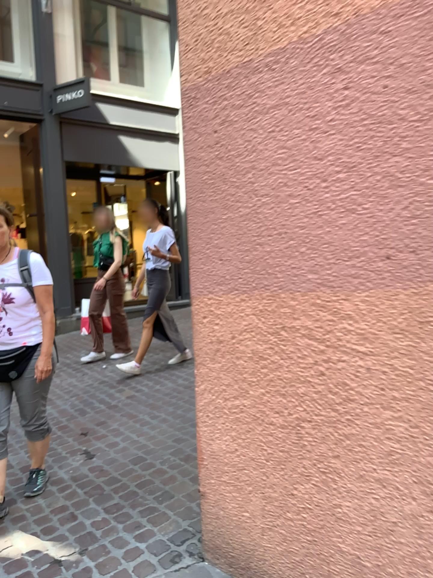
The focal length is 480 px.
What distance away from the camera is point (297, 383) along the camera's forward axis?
5.12ft

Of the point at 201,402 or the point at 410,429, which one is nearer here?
the point at 410,429

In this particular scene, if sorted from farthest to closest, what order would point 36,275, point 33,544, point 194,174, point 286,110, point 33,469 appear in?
point 33,469 → point 36,275 → point 33,544 → point 194,174 → point 286,110

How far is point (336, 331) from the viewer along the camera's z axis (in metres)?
1.45

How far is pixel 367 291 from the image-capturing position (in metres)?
1.36

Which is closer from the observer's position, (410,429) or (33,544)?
(410,429)

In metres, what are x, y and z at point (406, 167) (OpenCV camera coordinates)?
(0.49, -0.31, 1.26)

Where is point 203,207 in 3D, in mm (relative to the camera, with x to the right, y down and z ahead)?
(-53, -291, 1773)

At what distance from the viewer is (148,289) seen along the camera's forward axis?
4.85 m

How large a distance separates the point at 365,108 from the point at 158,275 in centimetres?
360

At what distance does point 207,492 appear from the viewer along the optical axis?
1.89 meters

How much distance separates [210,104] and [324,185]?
0.56 m

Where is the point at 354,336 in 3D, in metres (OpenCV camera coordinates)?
(0.40, 0.14, 1.41)

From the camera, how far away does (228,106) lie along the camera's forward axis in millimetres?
1649

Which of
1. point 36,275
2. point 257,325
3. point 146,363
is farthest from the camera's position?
point 146,363

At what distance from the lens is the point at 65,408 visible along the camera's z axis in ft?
12.6

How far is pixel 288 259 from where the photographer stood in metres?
1.54

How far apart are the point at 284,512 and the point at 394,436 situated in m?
0.53

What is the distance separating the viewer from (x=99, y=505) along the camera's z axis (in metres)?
2.39

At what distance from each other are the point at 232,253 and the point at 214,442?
0.73 metres

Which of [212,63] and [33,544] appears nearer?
[212,63]

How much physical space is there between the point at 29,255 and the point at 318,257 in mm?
1603

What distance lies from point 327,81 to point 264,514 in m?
1.44
